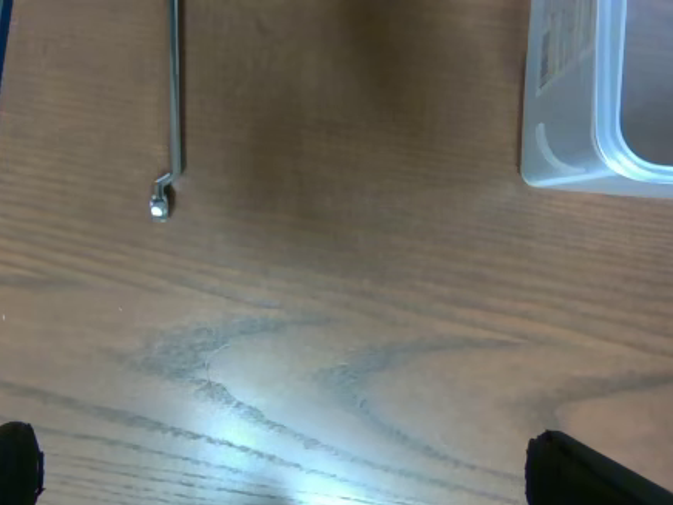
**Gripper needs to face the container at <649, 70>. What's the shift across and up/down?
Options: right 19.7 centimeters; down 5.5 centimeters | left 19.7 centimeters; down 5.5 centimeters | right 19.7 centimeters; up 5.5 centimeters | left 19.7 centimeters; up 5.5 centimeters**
right 19.7 centimeters; up 5.5 centimeters

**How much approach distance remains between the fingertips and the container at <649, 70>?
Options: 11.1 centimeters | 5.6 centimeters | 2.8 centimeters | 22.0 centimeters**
22.0 centimeters

